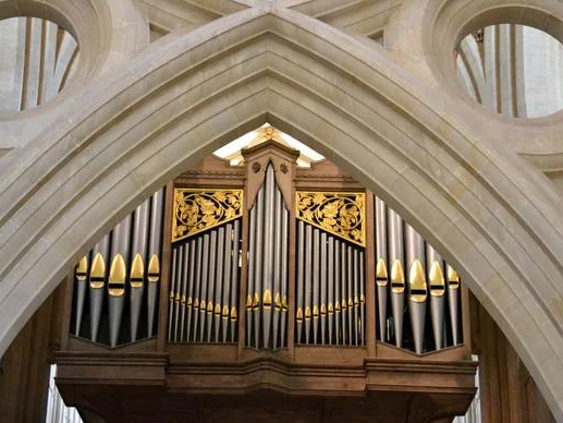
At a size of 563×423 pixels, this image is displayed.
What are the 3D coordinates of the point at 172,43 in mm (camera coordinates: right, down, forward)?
(-736, -1137, 11198)

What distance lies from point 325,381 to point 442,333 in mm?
1073

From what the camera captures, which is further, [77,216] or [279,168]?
[279,168]

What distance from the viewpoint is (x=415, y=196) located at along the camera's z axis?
421 inches

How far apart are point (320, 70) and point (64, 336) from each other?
3701 mm

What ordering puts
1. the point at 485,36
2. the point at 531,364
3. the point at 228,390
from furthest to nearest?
the point at 485,36, the point at 228,390, the point at 531,364

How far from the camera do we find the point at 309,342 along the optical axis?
1369 centimetres

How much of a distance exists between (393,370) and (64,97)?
3.91 meters

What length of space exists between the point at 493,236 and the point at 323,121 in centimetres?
141

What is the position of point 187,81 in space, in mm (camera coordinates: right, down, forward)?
(-625, -868, 11058)

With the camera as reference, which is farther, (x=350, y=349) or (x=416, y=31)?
(x=350, y=349)

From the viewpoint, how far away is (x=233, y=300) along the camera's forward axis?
13927 mm

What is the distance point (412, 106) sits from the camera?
425 inches

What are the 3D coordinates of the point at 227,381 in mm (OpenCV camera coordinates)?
(-440, 1368, 13395)

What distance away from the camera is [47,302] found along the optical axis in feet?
45.6

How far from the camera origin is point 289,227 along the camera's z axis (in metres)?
14.3

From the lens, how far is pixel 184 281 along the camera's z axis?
14.0m

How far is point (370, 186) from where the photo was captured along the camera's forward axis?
10934mm

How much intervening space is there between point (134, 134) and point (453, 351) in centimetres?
390

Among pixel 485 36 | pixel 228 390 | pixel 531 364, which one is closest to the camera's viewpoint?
pixel 531 364

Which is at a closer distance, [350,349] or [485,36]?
[350,349]

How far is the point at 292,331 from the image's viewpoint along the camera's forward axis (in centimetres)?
1369

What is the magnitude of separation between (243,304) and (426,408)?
1.74 m
